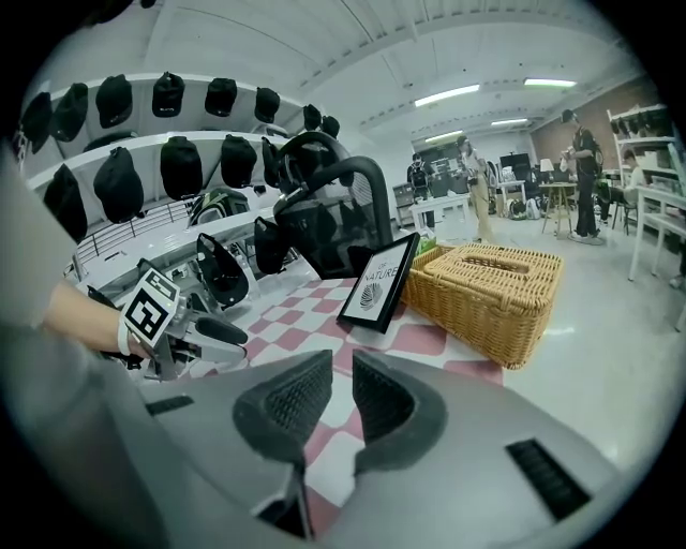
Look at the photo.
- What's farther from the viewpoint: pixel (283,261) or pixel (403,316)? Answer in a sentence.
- Comparing pixel (403,316) and pixel (283,261), the more distant object is pixel (283,261).
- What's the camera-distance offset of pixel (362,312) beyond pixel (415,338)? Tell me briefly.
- Pixel (362,312) is farther from the camera than pixel (415,338) by 5cm.
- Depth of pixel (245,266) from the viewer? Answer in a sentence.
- From where the picture was taken, pixel (245,266) is about 70cm away.
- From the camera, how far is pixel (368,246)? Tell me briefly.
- Judging by eye, pixel (368,246) is 54cm from the camera.
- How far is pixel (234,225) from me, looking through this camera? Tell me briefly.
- The estimated depth of pixel (234,225) from the camera is 57cm.
